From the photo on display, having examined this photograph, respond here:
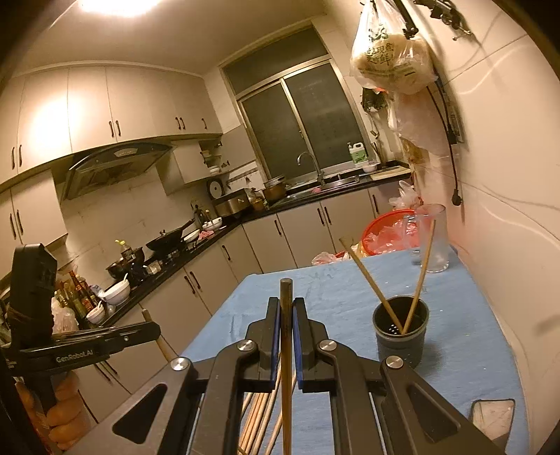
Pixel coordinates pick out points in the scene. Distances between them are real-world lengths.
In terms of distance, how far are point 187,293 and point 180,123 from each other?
145.2 centimetres

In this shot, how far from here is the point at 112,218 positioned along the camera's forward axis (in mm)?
1249

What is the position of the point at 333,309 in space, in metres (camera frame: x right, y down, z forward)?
(0.113, 0.141, 0.468)

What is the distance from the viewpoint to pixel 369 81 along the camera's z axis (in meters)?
0.463

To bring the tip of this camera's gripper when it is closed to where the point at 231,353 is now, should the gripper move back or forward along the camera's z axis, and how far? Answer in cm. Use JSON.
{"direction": "back", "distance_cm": 5.5}

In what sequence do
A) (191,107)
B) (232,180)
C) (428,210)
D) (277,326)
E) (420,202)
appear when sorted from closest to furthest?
(277,326)
(428,210)
(420,202)
(191,107)
(232,180)

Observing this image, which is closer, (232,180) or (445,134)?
(445,134)

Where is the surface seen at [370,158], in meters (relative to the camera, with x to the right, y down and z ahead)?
(0.816, -0.835, 1.772)

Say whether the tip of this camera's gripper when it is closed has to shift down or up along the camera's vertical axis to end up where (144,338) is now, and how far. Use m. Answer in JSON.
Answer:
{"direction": "down", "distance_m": 0.048}

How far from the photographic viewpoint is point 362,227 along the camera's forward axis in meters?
1.514

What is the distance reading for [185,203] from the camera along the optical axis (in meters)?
1.962

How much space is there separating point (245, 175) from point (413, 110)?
1.964 meters

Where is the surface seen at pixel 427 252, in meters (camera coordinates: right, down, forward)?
(0.201, 0.007, 0.252)

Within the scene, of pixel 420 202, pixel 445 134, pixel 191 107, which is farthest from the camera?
pixel 191 107

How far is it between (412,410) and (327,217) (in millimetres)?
1586

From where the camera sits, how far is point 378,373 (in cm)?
6.7

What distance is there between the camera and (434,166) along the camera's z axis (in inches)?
27.68

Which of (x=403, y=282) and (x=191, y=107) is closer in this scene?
(x=403, y=282)

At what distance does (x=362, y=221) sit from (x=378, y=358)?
1.321m

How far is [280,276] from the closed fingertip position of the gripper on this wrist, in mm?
592

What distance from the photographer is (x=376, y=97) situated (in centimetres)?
119.5

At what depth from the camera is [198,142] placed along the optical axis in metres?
1.838

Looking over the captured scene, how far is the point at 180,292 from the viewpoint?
1.179 m

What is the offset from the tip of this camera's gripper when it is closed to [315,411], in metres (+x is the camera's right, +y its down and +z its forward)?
(0.047, 0.208, 0.120)

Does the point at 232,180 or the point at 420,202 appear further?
the point at 232,180

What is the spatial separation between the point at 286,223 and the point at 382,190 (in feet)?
2.563

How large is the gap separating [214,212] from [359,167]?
1515mm
